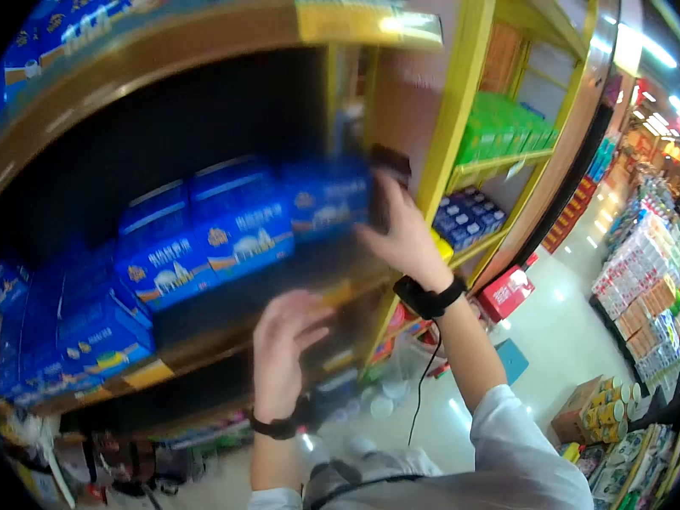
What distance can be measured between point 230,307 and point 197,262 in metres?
0.087

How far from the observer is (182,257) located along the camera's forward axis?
30.5cm

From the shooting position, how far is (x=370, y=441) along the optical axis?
1.065 m

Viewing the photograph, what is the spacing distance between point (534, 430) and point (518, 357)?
133.5 cm

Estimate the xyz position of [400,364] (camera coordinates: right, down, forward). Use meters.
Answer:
(0.319, 0.584, 1.282)

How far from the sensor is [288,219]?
0.363 meters

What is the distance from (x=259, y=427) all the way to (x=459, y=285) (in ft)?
0.981

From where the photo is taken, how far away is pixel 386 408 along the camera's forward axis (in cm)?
115.9

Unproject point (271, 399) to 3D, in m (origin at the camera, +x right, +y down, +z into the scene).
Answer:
(-0.077, 0.159, 0.250)

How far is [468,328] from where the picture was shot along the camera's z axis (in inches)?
11.75

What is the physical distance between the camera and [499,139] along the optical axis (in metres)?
0.306

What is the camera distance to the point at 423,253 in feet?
0.999

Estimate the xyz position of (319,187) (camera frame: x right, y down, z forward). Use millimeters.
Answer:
(-30, -97, 367)

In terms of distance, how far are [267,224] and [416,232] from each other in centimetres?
19.7

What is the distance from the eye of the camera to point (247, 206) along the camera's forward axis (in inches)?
12.76

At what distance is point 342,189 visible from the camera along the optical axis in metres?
0.377

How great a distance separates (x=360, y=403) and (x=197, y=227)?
1.176 m
